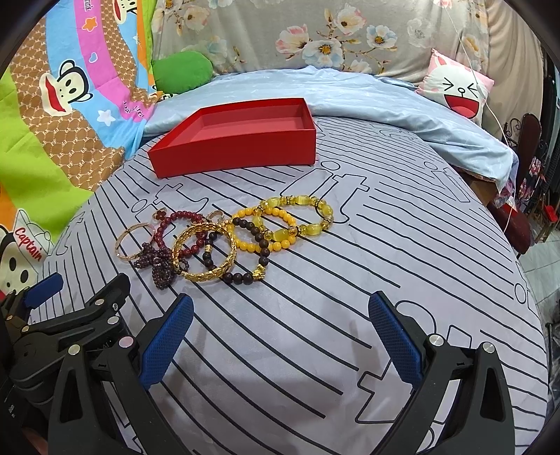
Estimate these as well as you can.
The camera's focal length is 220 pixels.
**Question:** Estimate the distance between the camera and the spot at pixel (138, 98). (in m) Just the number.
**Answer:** 0.513

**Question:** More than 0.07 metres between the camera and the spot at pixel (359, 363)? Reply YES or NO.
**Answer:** YES.

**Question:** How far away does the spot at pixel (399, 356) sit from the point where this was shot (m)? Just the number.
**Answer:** 0.071

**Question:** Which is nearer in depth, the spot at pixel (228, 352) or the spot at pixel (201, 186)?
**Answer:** spot at pixel (228, 352)

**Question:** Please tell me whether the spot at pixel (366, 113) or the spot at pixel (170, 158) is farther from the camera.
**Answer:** spot at pixel (366, 113)

